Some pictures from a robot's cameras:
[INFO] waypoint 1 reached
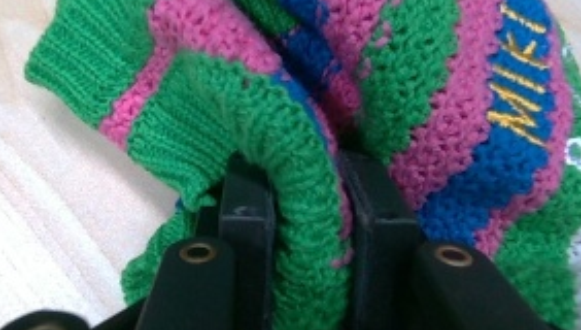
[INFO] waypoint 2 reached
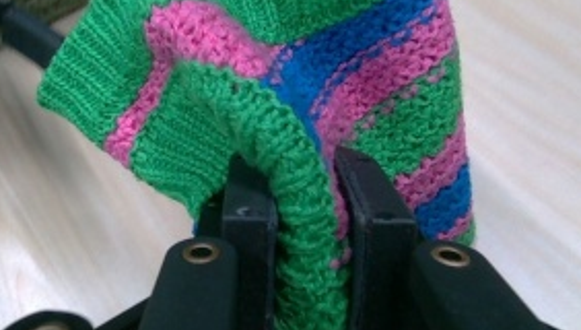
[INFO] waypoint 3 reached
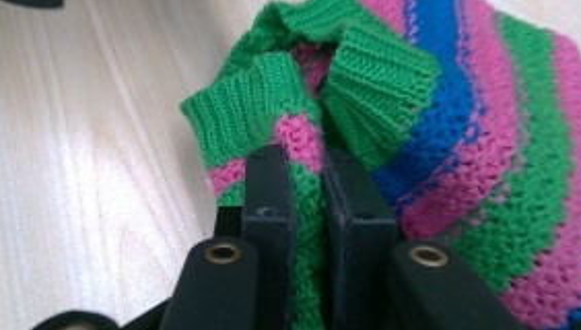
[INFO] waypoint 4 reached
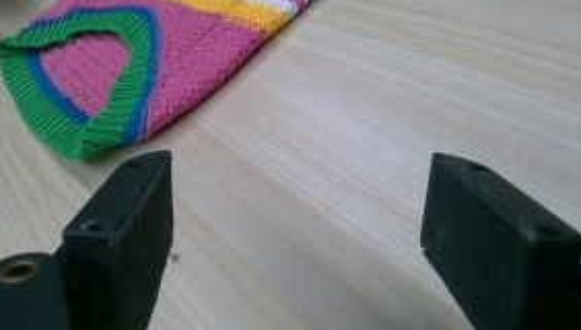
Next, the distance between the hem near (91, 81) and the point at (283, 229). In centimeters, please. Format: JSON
{"estimate_cm": 14.2}
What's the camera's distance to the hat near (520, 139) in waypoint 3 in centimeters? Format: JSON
{"estimate_cm": 8.4}
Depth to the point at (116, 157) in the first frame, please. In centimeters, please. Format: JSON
{"estimate_cm": 12.0}
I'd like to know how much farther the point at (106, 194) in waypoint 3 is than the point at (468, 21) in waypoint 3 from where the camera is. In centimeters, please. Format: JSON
{"estimate_cm": 4.3}
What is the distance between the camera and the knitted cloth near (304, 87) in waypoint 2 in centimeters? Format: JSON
{"estimate_cm": 9.0}
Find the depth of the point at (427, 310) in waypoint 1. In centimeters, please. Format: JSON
{"estimate_cm": 6.7}
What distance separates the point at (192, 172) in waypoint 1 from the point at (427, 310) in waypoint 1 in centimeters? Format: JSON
{"estimate_cm": 5.0}
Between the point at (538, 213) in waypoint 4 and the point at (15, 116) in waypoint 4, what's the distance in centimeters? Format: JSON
{"estimate_cm": 25.4}
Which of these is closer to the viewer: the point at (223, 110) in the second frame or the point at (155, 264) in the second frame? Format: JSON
{"estimate": "point at (223, 110) in the second frame"}
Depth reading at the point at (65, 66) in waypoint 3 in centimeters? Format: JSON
{"estimate_cm": 17.3}
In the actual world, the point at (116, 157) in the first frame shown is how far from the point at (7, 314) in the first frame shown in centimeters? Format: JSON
{"estimate_cm": 4.8}
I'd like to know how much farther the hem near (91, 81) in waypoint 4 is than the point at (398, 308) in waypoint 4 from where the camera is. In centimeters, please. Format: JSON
{"estimate_cm": 9.8}
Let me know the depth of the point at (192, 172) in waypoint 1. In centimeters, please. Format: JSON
{"estimate_cm": 9.1}
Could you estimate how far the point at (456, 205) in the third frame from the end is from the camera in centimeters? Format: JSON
{"estimate_cm": 10.8}
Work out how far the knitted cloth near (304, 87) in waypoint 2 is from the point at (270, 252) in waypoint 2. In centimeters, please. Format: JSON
{"estimate_cm": 3.4}
